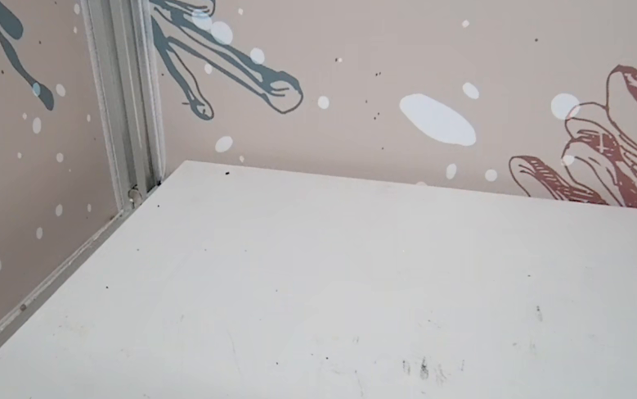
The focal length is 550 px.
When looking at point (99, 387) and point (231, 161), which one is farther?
point (231, 161)

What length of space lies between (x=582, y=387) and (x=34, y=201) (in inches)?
15.39

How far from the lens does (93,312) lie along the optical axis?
323 millimetres

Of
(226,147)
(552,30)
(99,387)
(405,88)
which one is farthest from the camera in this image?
(226,147)

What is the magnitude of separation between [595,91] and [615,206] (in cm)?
8.7

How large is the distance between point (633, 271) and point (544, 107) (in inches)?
5.49

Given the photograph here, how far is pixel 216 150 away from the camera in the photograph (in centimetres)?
53.3

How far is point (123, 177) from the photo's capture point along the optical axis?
52.7 cm

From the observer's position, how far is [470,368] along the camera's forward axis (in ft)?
0.978

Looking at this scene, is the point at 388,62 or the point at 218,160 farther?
the point at 218,160

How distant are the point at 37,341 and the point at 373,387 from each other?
0.195 meters

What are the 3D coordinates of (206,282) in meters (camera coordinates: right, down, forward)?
(-0.076, 0.052, 0.356)

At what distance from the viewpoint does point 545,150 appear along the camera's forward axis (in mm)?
478

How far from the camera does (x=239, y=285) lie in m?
0.355

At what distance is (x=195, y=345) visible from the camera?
11.87 inches

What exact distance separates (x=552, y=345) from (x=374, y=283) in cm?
10.5

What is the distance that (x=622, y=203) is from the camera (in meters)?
0.478

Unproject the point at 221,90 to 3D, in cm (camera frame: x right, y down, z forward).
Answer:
(-9.2, -8.9, 51.2)

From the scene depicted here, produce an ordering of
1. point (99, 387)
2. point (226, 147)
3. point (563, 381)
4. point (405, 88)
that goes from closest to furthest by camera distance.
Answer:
point (99, 387) → point (563, 381) → point (405, 88) → point (226, 147)

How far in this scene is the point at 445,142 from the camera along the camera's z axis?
0.489 meters

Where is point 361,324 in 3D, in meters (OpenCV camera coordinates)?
(0.023, 0.070, 0.325)

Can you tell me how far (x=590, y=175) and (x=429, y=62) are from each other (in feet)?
0.496

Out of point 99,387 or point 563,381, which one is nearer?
point 99,387
